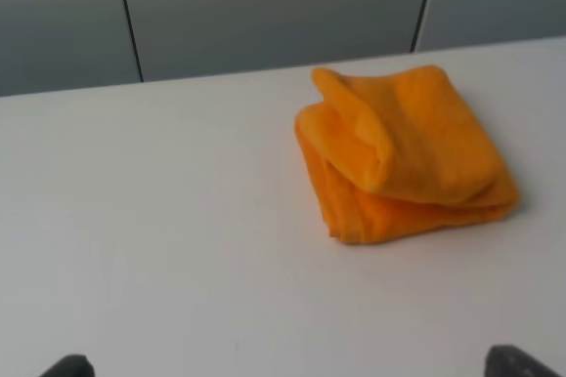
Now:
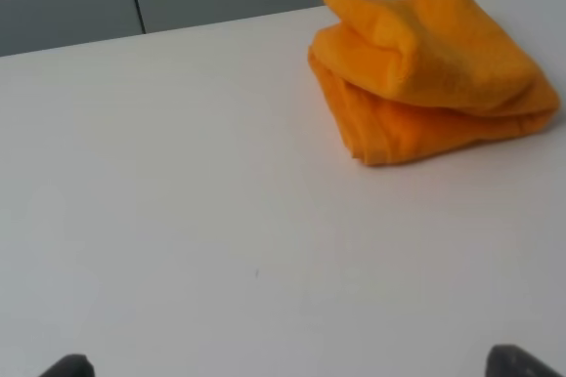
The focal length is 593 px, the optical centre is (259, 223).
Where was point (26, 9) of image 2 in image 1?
[26, 43]
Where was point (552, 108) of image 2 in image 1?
[512, 201]
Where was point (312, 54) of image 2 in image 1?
[298, 126]
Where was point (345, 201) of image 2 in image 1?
[321, 280]
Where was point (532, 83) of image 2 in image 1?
[495, 180]
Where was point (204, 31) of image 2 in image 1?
[199, 87]
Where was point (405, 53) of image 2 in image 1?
[381, 160]
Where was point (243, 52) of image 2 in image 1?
[235, 113]
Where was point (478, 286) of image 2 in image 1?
[432, 373]
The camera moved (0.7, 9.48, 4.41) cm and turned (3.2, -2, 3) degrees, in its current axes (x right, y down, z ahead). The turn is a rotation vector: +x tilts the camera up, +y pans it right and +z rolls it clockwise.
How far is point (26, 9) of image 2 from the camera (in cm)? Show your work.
In image 1: (26, 43)
Lens distortion: small
Without the rotation = (26, 43) rotated by (-3.2, 2, -3) degrees = (45, 92)
Disparity in y = 92 - 9 = 83 px
Pixels from centre = 92 - 223 = -131 px
Depth = (focal length * move down - pixels from centre * move ahead) / disparity = (593 * 9.48 - (-131) * 4.41) / 83 = (5621.64 - (-577.71)) / 83 = 6199.35 / 83 = 74.7 cm
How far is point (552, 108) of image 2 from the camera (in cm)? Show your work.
In image 1: (512, 201)
Lens distortion: small
Without the rotation = (512, 201) rotated by (-3.2, 2, -3) degrees = (536, 220)
Disparity in y = 220 - 108 = 112 px
Pixels from centre = 220 - 223 = -3 px
Depth = (focal length * move down - pixels from centre * move ahead) / disparity = (593 * 9.48 - (-3) * 4.41) / 112 = (5621.64 - (-13.23)) / 112 = 5634.87 / 112 = 50.3 cm
